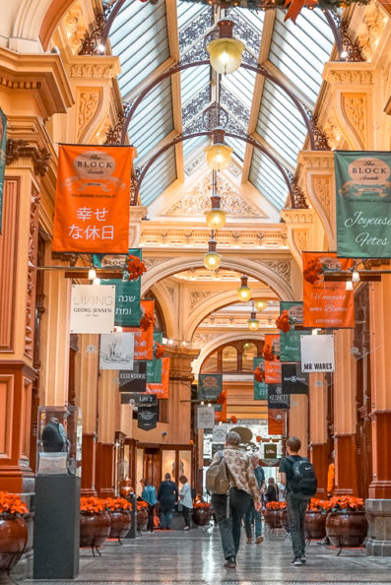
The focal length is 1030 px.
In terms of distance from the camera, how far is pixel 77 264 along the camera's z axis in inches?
616

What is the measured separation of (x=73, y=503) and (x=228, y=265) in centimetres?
1939

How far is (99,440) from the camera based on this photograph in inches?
875

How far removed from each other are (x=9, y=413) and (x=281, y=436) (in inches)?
1393

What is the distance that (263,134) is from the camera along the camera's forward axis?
2788 centimetres

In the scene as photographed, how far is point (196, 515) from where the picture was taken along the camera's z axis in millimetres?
29300

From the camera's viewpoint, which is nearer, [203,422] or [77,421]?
[77,421]

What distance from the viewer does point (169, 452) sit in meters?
36.8

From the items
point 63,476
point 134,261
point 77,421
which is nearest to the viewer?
point 63,476

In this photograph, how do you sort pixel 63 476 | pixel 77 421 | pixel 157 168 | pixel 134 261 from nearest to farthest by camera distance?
pixel 63 476 < pixel 77 421 < pixel 134 261 < pixel 157 168

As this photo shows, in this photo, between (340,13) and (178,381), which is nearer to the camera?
(340,13)

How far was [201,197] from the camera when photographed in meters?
30.4

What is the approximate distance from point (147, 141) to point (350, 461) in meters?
11.7

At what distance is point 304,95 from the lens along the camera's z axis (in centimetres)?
2266

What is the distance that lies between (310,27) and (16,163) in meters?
9.52

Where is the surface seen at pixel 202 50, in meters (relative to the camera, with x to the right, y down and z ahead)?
(0.15, -5.47, 23.10)

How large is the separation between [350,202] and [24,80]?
390 centimetres

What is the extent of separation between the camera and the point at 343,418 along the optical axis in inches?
754

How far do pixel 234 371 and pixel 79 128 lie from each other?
2795cm

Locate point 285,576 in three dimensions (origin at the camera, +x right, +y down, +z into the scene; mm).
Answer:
(930, 2934, 10803)

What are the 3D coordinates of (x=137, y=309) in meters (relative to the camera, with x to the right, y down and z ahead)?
(-0.90, 0.27, 16.17)

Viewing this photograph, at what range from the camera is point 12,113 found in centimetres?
1163
